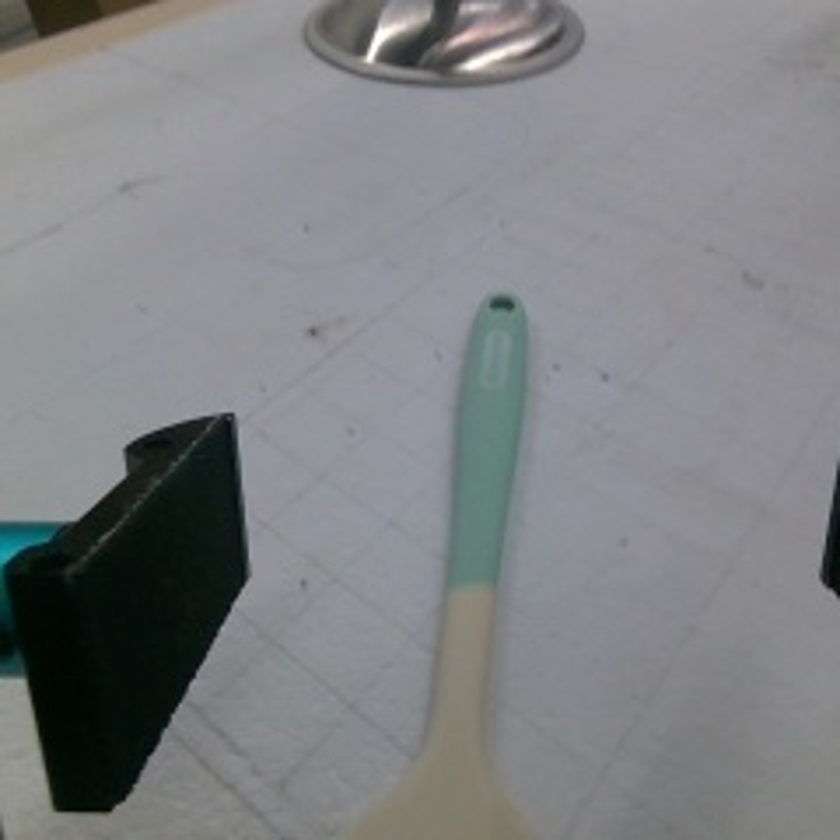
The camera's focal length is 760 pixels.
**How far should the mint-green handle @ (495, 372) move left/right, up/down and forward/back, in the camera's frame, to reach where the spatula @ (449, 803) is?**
0.012m to the left, 0.085m down, 0.073m back.

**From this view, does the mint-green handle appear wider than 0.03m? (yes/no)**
No.

